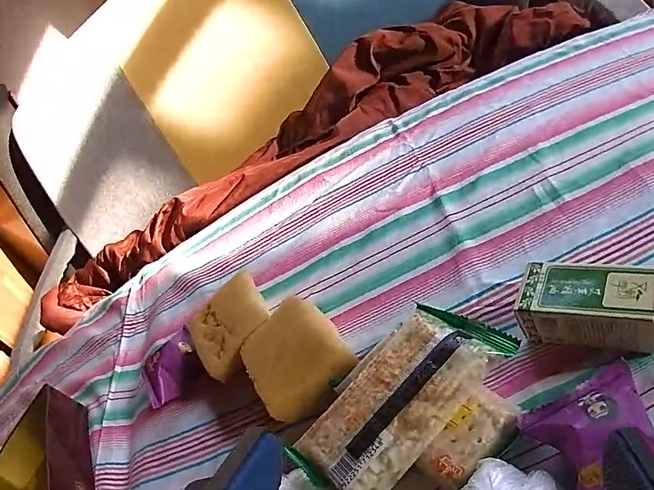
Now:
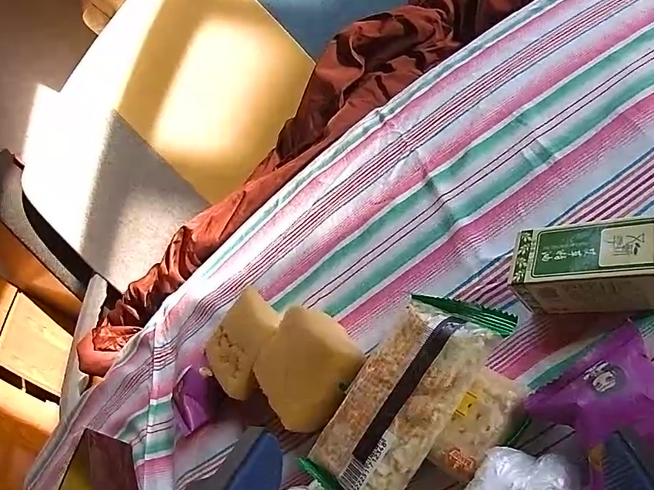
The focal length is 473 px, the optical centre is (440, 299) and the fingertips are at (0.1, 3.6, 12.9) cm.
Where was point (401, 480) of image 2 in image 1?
[390, 479]
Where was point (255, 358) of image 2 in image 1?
[243, 342]
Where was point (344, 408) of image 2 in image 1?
[340, 403]
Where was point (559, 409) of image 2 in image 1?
[554, 430]
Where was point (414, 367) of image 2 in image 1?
[417, 374]
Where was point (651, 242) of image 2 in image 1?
[652, 291]
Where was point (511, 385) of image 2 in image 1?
[503, 403]
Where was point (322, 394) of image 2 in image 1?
[311, 387]
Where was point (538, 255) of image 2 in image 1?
[545, 287]
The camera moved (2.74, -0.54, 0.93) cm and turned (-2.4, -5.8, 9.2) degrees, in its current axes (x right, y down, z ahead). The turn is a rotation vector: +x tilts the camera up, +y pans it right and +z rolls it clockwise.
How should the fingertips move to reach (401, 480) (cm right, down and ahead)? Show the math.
In image 1: (390, 479)
Lens distortion: small
With the camera's turn undone = (390, 479) rotated by (2.4, 5.8, -9.2) degrees = (466, 458)
Disparity in x = 466 − 401 = 65 px
Pixels from centre = 466 − 440 = 26 px
Depth = (focal length × move right − pixels from centre × move ahead) / disparity = (473 × 2.74 − 26 × 0.93) / 65 = (1296.02 − 24.18) / 65 = 1271.84 / 65 = 19.6 cm
Right of the camera ≈ -1.7 cm
Down from the camera ≈ 8.0 cm
From the fingertips = (right, down, depth) − fingertips = (-1.7, 8.0, 19.6) − (0.1, 3.6, 12.9) = (-1.8, 4.4, 6.7) cm
Is that point where the fingertips would close? no
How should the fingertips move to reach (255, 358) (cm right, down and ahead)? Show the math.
In image 1: (243, 342)
Lens distortion: large, but it has little effect on this depth
With the camera's turn undone = (243, 342) rotated by (2.4, 5.8, -9.2) degrees = (305, 347)
Disparity in x = 305 − 255 = 50 px
Pixels from centre = 305 − 440 = -135 px
Depth = (focal length × move right − pixels from centre × move ahead) / disparity = (473 × 2.74 − (-135) × 0.93) / 50 = (1296.02 − (-125.55)) / 50 = 1421.57 / 50 = 28.4 cm
Right of the camera ≈ -11.8 cm
Down from the camera ≈ 3.8 cm
From the fingertips = (right, down, depth) − fingertips = (-11.8, 3.8, 28.4) − (0.1, 3.6, 12.9) = (-11.9, 0.2, 15.5) cm
Is that point where the fingertips would close? no
